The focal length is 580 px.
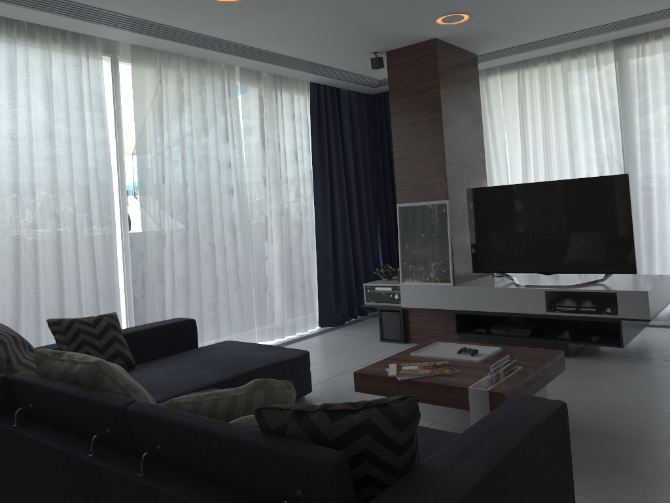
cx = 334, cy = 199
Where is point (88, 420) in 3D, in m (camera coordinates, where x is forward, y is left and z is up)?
(1.92, 0.82, -0.73)

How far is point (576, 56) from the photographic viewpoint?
5562 millimetres

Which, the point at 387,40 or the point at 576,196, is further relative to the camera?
the point at 387,40

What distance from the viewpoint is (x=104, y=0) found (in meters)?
3.54

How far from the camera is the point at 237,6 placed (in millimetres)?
3785

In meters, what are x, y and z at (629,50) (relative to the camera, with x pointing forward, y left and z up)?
(5.23, -2.66, 1.35)

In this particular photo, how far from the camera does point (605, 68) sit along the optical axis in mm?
5378

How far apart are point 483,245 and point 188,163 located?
8.31 feet

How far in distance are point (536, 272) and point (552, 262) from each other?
0.15 metres

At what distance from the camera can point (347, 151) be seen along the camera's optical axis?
644cm

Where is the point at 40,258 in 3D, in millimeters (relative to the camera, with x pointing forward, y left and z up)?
(3891, 1980, -393)

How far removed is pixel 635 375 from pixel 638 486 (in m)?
1.57

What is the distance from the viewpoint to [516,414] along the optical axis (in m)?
1.72

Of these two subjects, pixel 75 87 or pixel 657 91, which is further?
pixel 657 91

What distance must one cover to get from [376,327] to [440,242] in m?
1.46

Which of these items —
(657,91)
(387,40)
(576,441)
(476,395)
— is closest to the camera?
(476,395)

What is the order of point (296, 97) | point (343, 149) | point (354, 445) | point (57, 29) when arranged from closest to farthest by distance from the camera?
point (354, 445) → point (57, 29) → point (296, 97) → point (343, 149)

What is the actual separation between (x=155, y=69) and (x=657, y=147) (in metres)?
4.33

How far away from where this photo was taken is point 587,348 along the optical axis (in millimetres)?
4392

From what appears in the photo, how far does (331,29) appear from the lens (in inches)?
172

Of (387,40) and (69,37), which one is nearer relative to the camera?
(69,37)

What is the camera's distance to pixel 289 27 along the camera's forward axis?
4.27 m

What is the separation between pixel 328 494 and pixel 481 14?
3.78m
